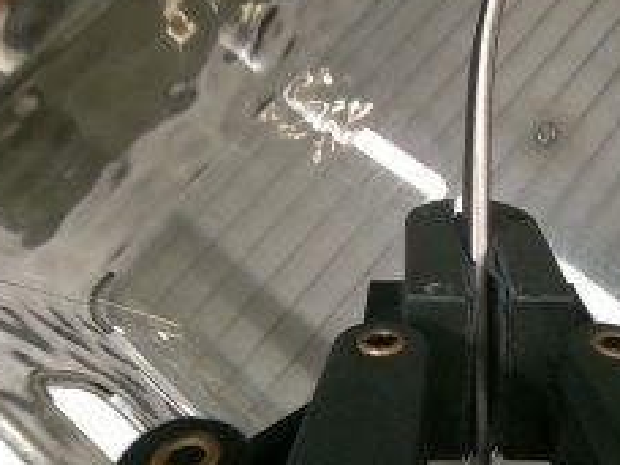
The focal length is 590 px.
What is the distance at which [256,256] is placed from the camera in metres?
0.180

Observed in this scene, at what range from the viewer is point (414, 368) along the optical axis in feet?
0.216

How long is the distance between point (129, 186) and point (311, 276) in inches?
2.16

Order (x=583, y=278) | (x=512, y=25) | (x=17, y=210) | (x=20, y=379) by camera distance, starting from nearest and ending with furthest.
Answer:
1. (x=20, y=379)
2. (x=17, y=210)
3. (x=583, y=278)
4. (x=512, y=25)

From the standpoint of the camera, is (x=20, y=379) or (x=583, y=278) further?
(x=583, y=278)

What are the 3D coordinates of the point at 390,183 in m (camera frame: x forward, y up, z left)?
(0.177, 0.015, -0.025)

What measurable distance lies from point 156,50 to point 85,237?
5.6 centimetres

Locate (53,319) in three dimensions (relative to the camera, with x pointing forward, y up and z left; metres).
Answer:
(0.151, -0.020, 0.059)

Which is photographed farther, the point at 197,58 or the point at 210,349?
the point at 210,349

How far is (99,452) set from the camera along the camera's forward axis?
0.114 meters

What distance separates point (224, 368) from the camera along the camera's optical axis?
0.570ft

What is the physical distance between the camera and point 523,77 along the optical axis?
17.8 centimetres

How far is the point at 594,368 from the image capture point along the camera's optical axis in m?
0.063

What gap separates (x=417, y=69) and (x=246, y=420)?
4.61 inches

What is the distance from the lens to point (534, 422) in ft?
0.249

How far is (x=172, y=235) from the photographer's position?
186 millimetres

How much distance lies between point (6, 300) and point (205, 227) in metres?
0.059

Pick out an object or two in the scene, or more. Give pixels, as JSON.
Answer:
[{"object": "fork", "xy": [485, 148]}]
